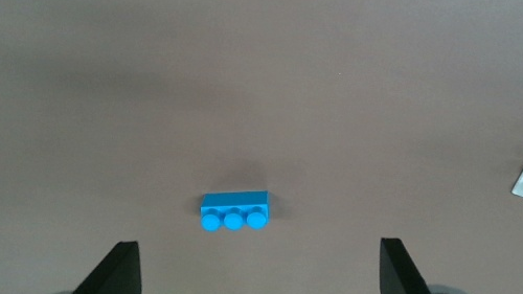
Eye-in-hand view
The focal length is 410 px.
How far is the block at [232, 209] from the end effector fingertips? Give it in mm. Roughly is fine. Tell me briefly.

Distance from the fingertips to the block at [232, 209]: 427 mm.

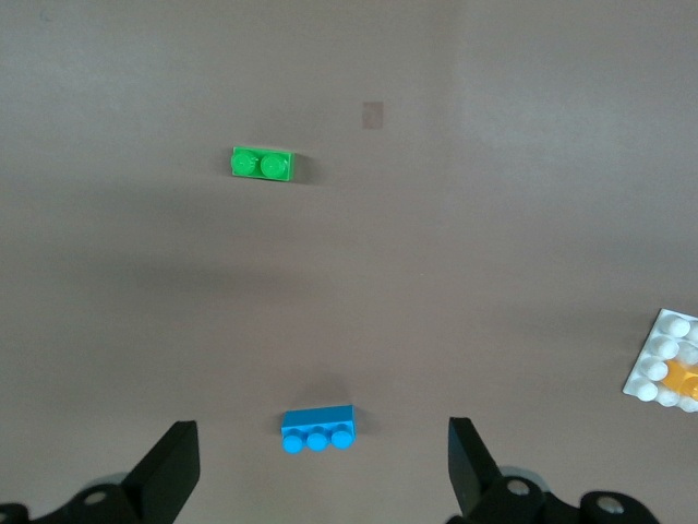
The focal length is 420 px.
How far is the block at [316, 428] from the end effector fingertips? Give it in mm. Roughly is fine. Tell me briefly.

Distance from the fingertips to the block at [316, 428]: 416 mm.

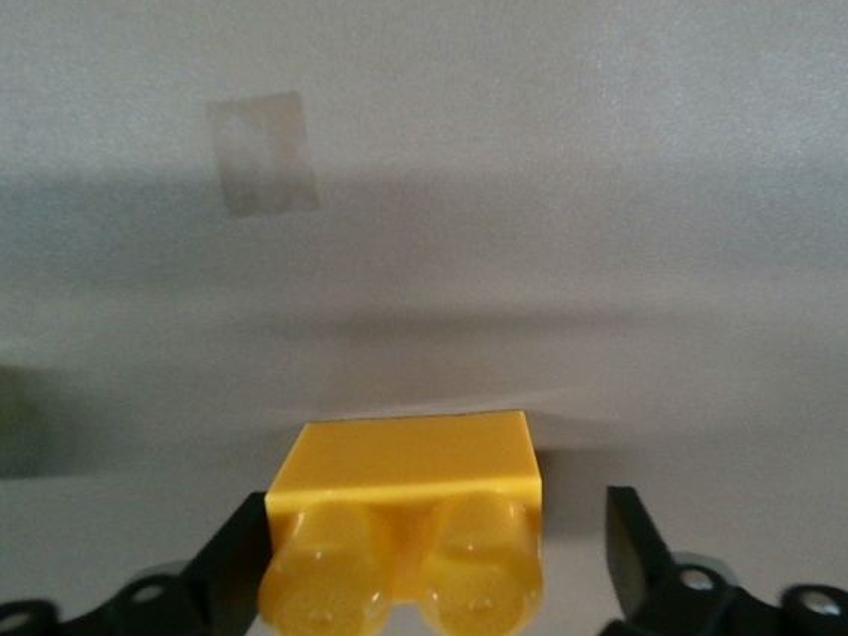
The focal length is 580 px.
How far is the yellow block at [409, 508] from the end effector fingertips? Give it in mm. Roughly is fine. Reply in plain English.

Distance from the fingertips to the yellow block at [409, 508]: 36 mm.

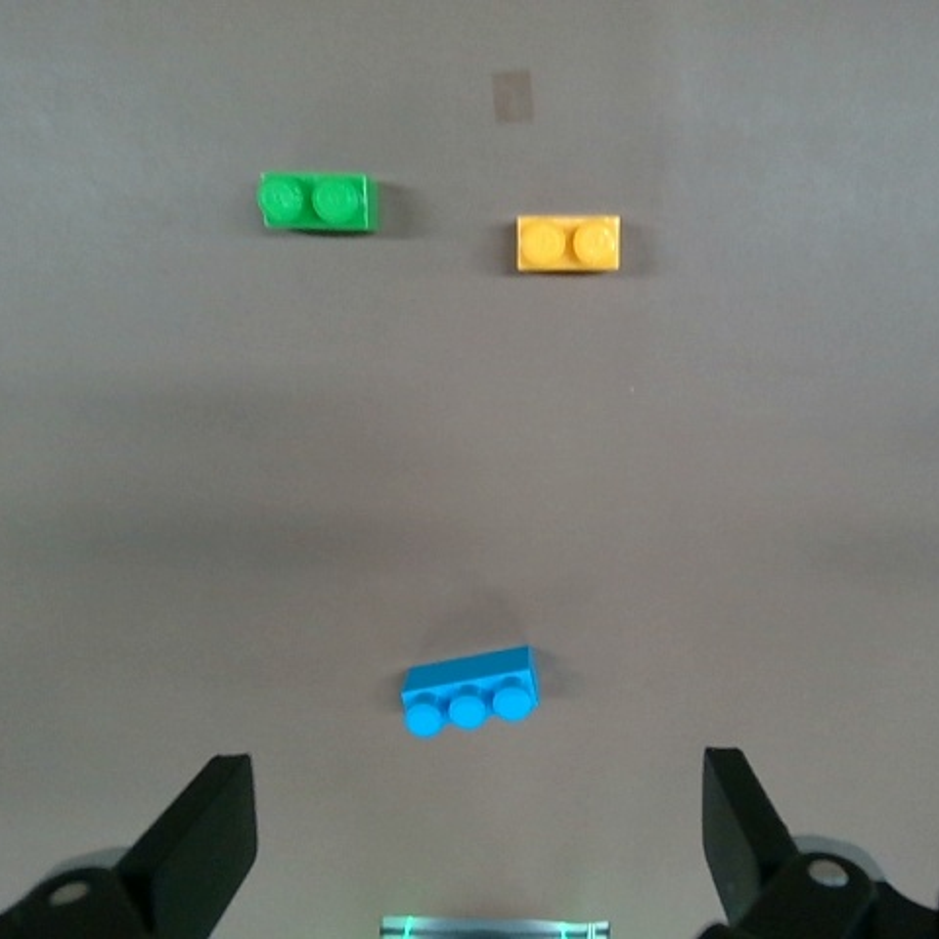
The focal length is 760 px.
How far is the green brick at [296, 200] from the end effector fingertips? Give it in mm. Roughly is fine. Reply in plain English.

Distance from the fingertips to the green brick at [296, 200]: 379 mm.

